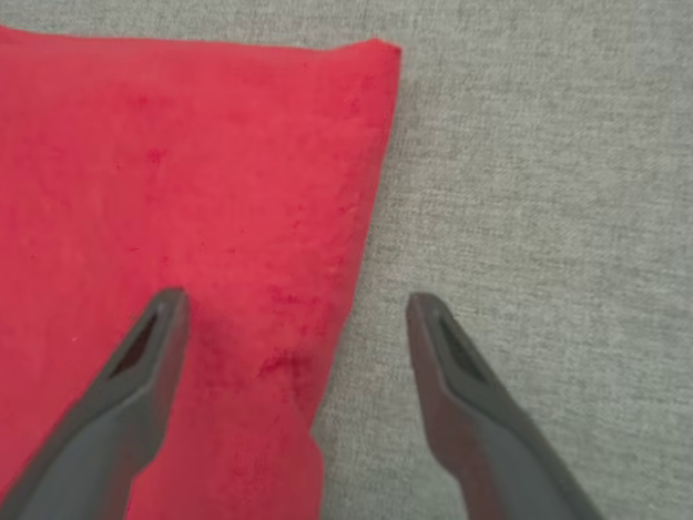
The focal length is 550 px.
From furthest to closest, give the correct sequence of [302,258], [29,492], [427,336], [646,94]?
[646,94], [302,258], [427,336], [29,492]

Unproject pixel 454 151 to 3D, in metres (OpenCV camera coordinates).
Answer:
(0.028, -0.029, 0.147)

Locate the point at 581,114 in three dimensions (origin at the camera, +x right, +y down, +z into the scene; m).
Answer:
(0.059, -0.037, 0.145)

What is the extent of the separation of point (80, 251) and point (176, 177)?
0.097 feet

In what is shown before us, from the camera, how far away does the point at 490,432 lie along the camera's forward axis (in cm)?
7.7

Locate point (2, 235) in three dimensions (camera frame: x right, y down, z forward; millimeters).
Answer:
(-87, -6, 128)

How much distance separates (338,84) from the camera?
131 mm

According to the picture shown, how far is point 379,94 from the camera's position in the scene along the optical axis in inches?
5.20

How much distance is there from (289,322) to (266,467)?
0.031 m

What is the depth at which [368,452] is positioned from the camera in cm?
13.3

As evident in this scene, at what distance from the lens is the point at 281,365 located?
11.8 cm

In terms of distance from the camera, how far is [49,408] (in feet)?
0.383

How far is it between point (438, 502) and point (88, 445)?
0.287 ft

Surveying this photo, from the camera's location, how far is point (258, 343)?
0.118 m

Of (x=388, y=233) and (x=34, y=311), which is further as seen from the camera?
(x=388, y=233)

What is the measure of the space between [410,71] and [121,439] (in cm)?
12.5

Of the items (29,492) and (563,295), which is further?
(563,295)

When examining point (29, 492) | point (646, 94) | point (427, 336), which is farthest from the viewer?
point (646, 94)

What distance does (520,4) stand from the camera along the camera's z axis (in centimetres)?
15.6

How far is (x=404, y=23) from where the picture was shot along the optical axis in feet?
0.527

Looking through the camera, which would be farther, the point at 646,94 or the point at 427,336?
the point at 646,94

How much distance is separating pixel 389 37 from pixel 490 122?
0.040 metres

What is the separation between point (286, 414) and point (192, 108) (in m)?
0.076
